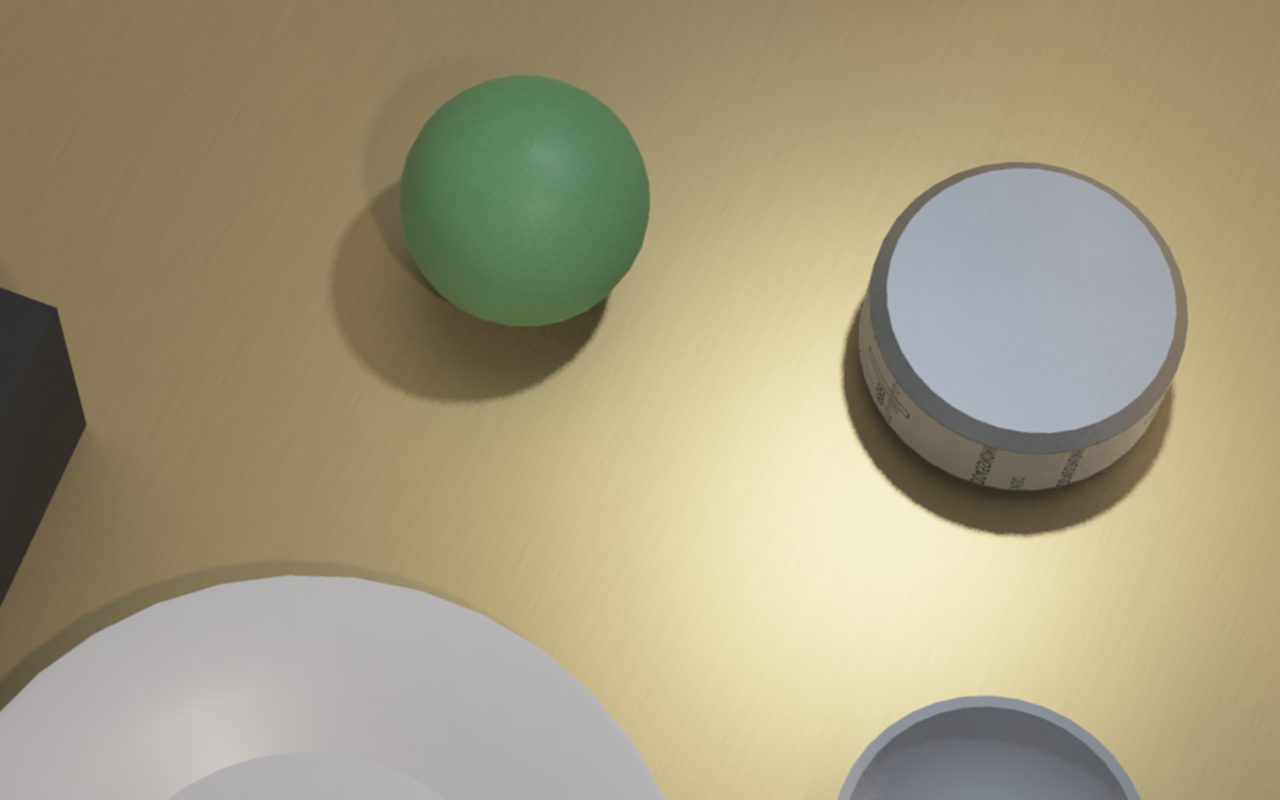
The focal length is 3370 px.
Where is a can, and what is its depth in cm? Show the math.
Position in the image: (1022, 325)
Edges: (970, 481), (1074, 171)
Size in pixels = sqrt((1074 - 970)**2 + (481 - 171)**2) = 327 px
Real size ~ 8.8 cm
Distance from the camera = focal length * real size / size in pixels = 3370 * 8.8 / 327 = 90.7 cm
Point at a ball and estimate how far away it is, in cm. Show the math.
Position in the image: (524, 200)
Edges: (525, 75), (525, 325)
Size in pixels = 325 - 75 = 250 px
Real size ~ 6.5 cm
Distance from the camera = focal length * real size / size in pixels = 3370 * 6.5 / 250 = 87.6 cm
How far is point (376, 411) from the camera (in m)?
0.91
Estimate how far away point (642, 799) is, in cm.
84.9
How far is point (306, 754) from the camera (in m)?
0.86
